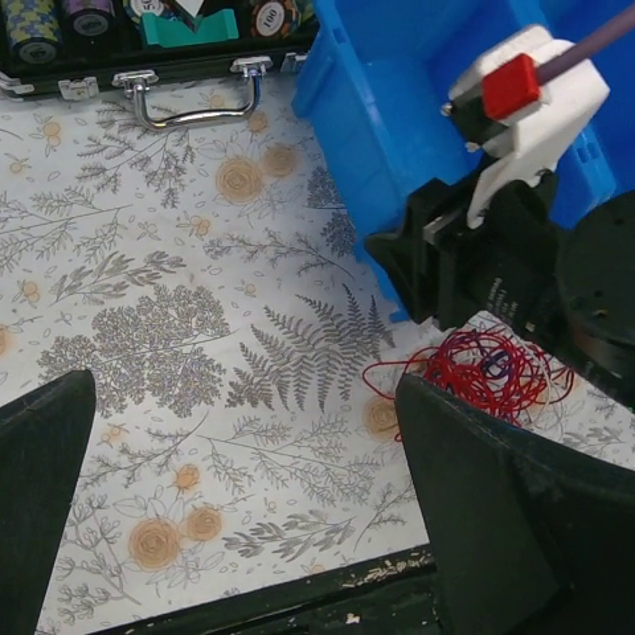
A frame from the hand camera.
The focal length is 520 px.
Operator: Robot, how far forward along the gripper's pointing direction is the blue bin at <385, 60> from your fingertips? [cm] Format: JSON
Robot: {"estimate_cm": 37.9}
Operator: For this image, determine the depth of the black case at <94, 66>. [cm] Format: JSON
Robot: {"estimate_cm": 39.1}
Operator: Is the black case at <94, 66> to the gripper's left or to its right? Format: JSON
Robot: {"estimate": "left"}
